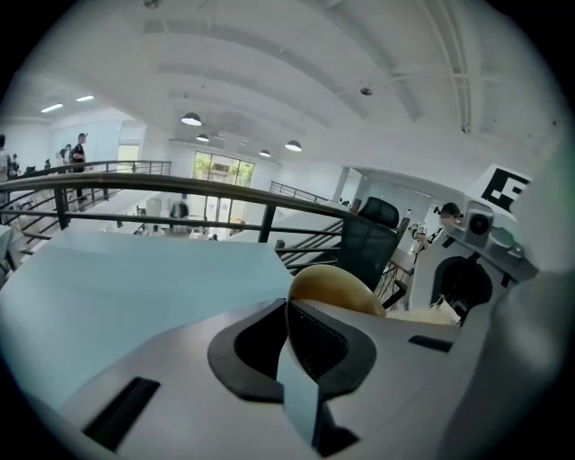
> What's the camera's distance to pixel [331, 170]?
166.8 inches.
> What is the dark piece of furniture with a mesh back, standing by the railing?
It is an office chair.
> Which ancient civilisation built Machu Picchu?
The Inca
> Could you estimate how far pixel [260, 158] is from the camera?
257.2 inches.
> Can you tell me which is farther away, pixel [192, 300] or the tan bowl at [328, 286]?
Pixel [192, 300].
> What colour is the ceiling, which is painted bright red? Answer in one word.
White
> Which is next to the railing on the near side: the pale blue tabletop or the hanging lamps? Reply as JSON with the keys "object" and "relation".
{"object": "pale blue tabletop", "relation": "next to the railing"}
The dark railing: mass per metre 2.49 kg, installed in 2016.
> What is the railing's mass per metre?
The railing's mass per metre is 2.49 kg.
